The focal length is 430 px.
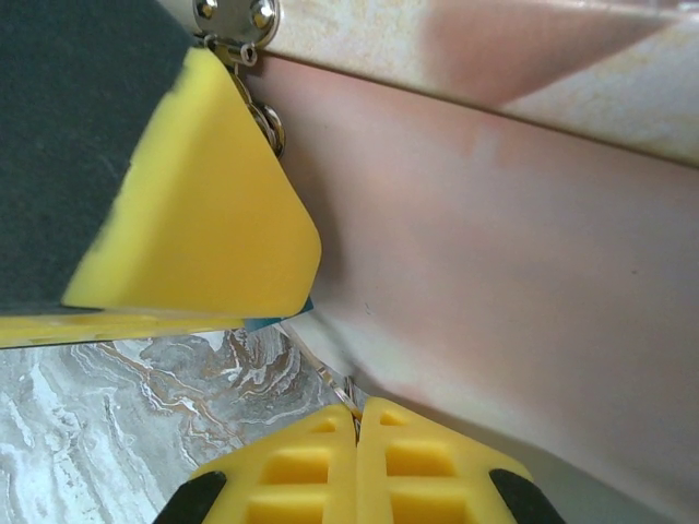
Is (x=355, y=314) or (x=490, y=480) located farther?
(x=355, y=314)

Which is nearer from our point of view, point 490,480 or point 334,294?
point 490,480

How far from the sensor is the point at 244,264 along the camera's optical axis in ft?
0.203

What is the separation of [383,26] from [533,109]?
2.3cm

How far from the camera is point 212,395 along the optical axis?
191 mm

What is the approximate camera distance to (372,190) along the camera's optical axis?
0.236 feet

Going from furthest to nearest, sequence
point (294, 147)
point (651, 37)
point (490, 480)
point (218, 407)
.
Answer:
point (218, 407), point (294, 147), point (490, 480), point (651, 37)

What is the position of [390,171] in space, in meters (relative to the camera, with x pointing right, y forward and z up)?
(0.006, 0.067, 0.014)

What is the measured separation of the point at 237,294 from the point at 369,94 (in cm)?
3.5

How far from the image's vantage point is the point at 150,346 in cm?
20.6

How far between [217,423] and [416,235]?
153mm

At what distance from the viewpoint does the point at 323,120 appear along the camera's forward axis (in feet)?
0.238

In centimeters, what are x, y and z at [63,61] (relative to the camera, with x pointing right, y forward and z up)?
(-3.1, 4.5, 2.2)

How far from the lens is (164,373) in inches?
7.79

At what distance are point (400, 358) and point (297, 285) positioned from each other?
1.09 inches

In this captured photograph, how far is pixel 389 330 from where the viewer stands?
0.279 ft

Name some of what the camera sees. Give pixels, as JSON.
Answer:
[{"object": "blue padlock", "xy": [270, 321]}, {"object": "thin silvery key", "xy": [330, 377]}]

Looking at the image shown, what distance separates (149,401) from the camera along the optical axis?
0.191 m
